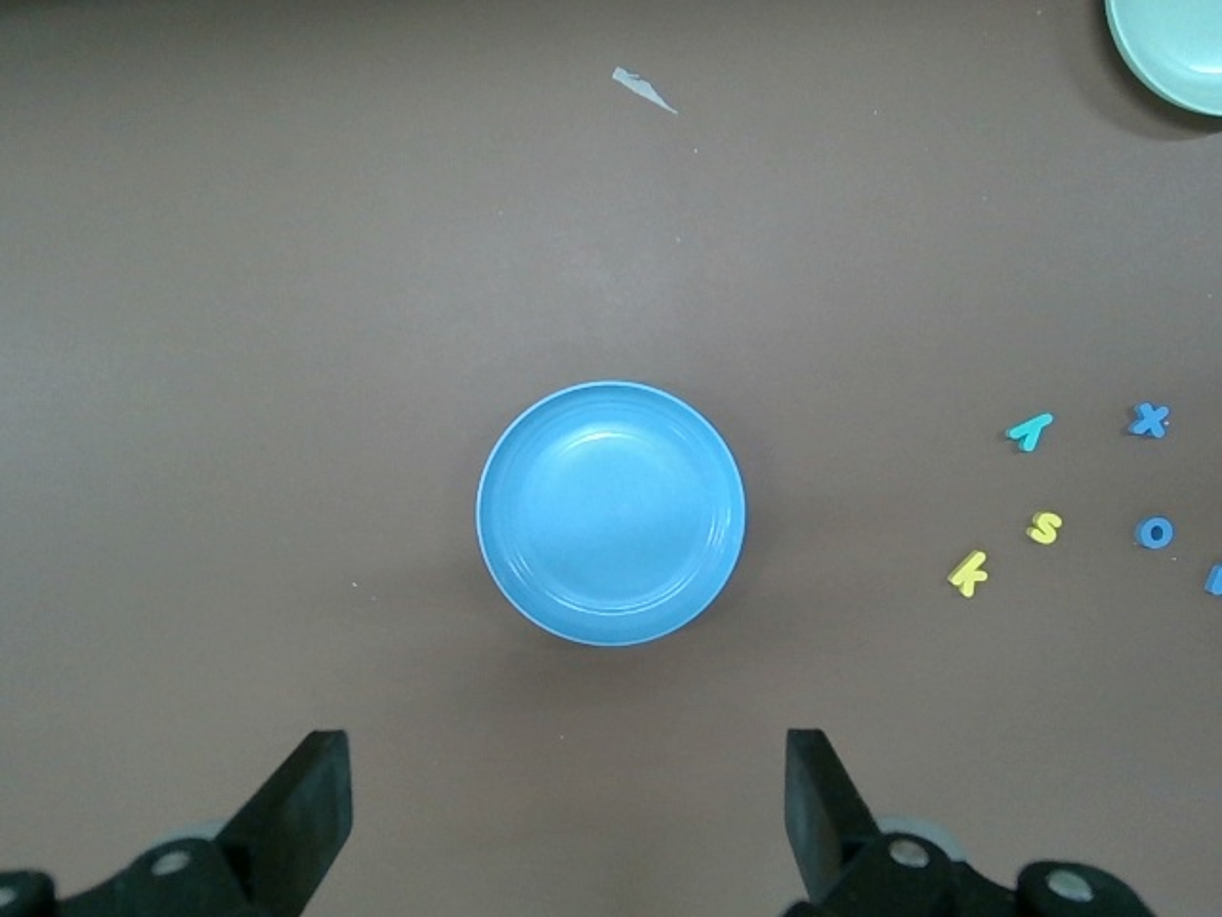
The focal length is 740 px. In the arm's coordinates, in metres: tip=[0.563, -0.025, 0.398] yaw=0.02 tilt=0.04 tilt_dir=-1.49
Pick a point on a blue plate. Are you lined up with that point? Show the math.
Blue plate: at (613, 505)
Going straight down, the gripper lands at: (602, 480)
Error right in the picture ≈ 0.009 m
Error up in the picture ≈ -0.020 m
Picture right, in the arm's axes = (cos(yaw), sin(yaw)) = (cos(0.02), sin(0.02)) = (1.000, 0.020)
Picture up, in the arm's axes = (-sin(yaw), cos(yaw)) = (-0.020, 1.000)
Move = error right × picture right + error up × picture up = 0.009 × (1.000, 0.020) + (-0.020) × (-0.020, 1.000) = (0.009, -0.020) m
Target = tip + move = (0.563, -0.025) + (0.009, -0.020) = (0.572, -0.045) m
Length of the move = √(0.009² + (-0.020)²) = 0.022 m
Lined up (within 0.02 m)? 0.022 ≥ 0.02, so no
